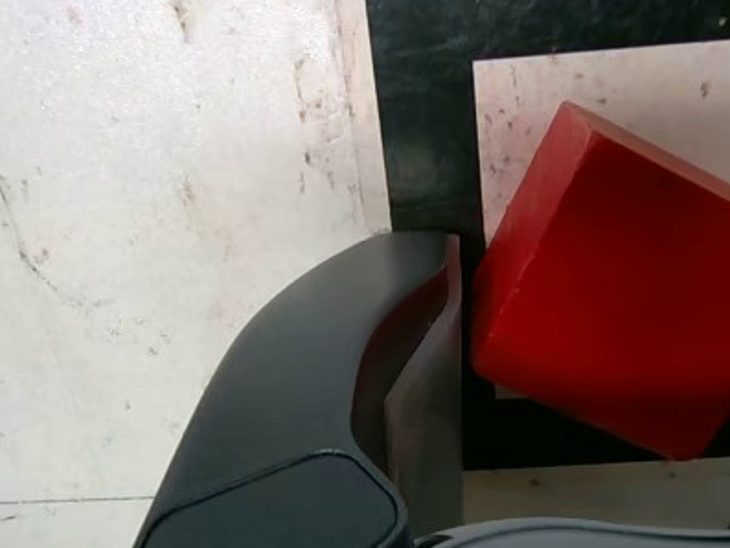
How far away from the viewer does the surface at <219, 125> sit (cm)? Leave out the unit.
14.2
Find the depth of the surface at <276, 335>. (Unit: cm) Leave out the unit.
9.6
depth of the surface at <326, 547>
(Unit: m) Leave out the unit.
0.066
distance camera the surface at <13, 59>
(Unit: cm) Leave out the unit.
14.3
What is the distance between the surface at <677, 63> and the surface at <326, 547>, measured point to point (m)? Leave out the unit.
0.106
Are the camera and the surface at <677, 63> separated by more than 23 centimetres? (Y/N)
N
